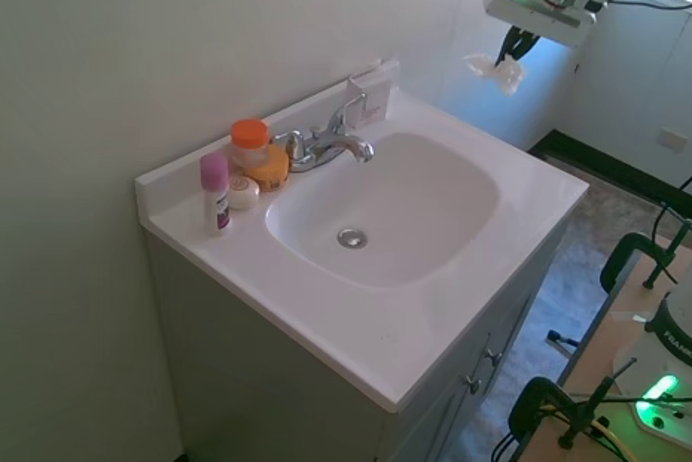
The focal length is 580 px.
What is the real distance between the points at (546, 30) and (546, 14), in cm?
3.1
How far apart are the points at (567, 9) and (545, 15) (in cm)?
3.7
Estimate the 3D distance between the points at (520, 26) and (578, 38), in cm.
11.1
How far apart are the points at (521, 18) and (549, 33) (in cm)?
6.3
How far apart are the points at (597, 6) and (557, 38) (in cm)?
8.5
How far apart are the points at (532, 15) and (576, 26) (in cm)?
8.7
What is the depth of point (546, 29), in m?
1.02
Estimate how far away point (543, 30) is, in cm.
102.2
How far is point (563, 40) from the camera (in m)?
1.04
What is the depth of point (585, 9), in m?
0.97
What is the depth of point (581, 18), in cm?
100.0
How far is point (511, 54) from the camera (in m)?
1.07
